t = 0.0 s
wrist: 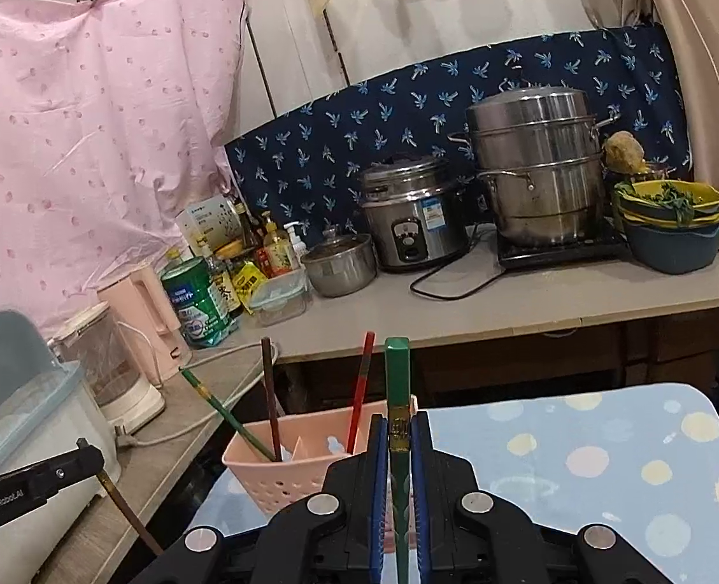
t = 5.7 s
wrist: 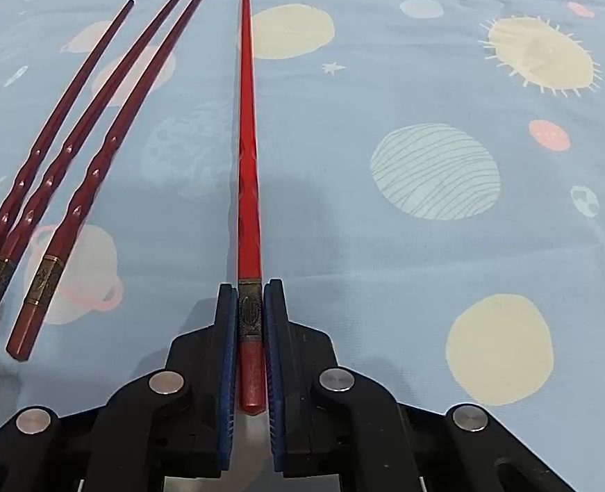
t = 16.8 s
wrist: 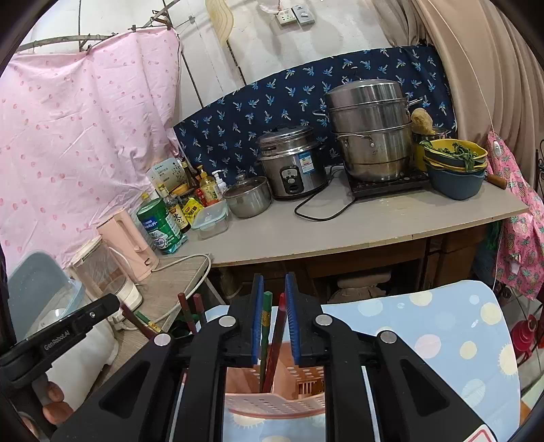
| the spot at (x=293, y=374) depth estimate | 25 centimetres. |
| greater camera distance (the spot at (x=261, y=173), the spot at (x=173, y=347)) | The spot at (x=261, y=173). |
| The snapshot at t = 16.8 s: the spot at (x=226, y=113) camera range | 92 centimetres. |
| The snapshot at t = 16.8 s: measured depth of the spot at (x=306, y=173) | 74 centimetres. |
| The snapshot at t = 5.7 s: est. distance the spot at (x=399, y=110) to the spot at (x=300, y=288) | 9 centimetres. |
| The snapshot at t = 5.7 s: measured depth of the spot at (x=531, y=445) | 10 centimetres. |
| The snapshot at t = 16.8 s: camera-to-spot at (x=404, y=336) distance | 27 centimetres. |
